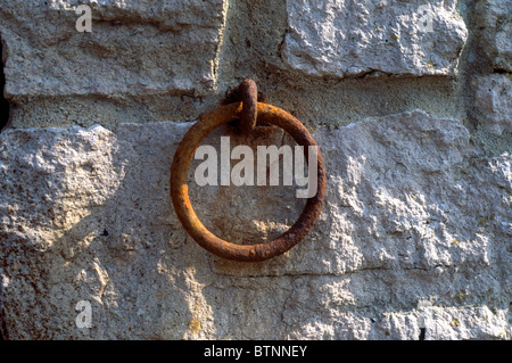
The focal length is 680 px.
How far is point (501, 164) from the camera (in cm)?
56.7
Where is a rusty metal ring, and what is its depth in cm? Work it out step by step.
Position in the image: (183, 188)
Edges: (214, 109), (269, 257)
Size in pixels = √((269 - 214)² + (257 - 109)²) = 158 px
Real size ≈ 11.9 cm
Distance from the camera = focal length · real size / size in pixels = 680 · 11.9 / 158 = 51.2 cm
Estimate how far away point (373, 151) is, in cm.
55.8
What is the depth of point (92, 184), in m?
0.523
